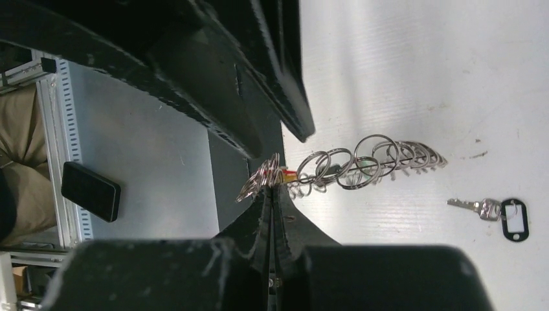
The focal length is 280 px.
Does point (494, 72) lie farther from the camera than point (172, 183)?
A: No B: Yes
A

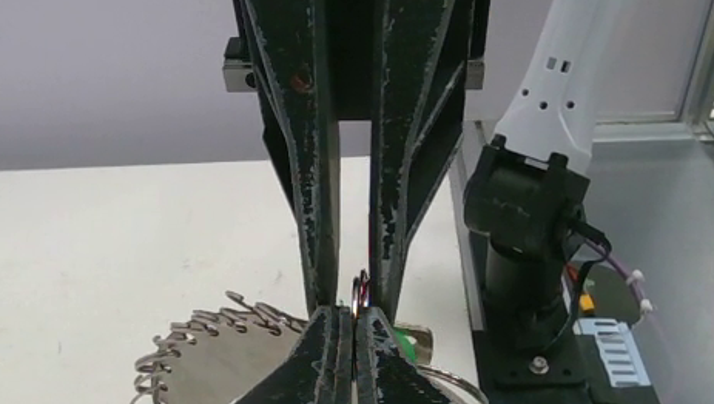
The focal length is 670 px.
Does point (121, 101) lie farther from the camera than point (523, 164)?
A: Yes B: No
A

